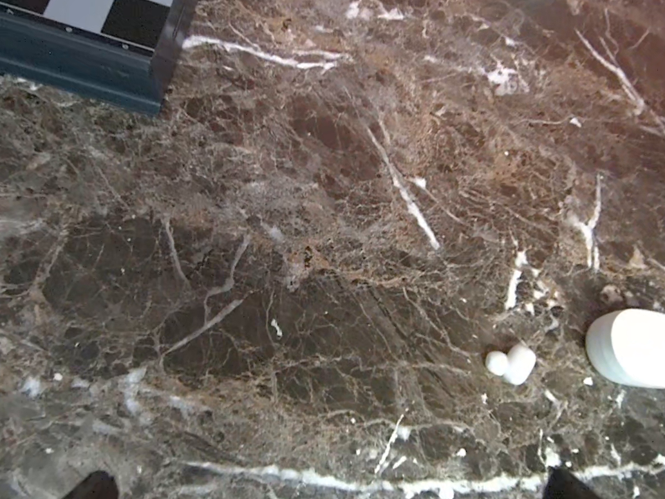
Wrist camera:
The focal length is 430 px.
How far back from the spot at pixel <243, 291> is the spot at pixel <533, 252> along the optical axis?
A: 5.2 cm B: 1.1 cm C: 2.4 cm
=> A: 5.2 cm
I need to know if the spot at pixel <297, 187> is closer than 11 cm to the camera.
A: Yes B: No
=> B: No
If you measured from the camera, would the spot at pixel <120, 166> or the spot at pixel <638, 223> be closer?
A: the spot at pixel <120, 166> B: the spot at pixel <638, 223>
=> A: the spot at pixel <120, 166>
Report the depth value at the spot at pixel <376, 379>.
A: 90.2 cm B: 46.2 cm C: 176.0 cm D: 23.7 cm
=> D: 23.7 cm
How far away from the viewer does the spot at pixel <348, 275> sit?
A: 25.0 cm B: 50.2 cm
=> A: 25.0 cm
